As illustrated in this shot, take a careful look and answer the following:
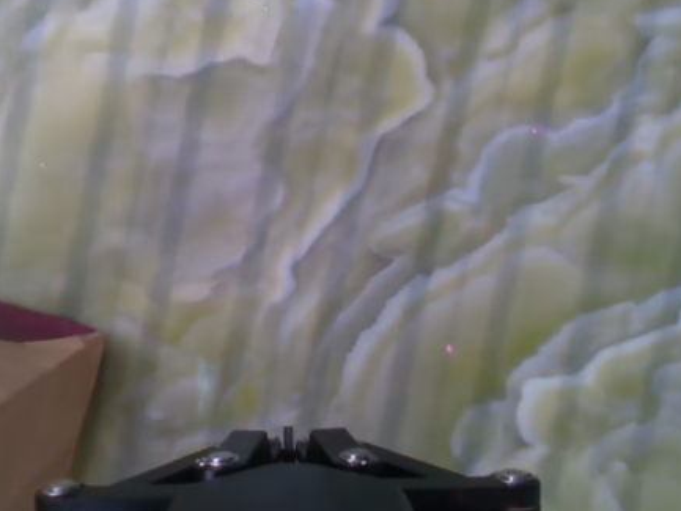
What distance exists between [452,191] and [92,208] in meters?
0.170

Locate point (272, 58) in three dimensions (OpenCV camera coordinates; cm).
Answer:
(-3.2, -9.2, 33.0)

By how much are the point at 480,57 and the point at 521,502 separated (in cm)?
25.9

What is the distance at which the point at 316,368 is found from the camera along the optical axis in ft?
1.113

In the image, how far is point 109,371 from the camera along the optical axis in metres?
0.333

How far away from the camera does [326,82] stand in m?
0.333

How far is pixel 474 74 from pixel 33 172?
0.694 feet

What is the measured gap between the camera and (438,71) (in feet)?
1.103

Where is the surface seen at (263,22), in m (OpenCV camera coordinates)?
(-0.036, -0.109, 0.329)

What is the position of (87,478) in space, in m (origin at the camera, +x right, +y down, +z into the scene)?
(-0.120, 0.106, 0.334)

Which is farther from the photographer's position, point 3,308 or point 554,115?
point 554,115

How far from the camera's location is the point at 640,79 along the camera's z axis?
0.344 m

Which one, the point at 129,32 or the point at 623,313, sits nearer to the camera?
the point at 129,32

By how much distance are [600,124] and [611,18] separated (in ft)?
0.165

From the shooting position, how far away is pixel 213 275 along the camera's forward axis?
1.094 ft

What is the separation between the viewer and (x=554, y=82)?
0.341 meters

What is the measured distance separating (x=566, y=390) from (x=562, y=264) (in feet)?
0.198

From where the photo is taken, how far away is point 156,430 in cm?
33.5

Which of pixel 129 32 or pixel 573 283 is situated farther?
pixel 573 283

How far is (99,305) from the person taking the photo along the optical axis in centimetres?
33.0

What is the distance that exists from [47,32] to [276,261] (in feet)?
0.492
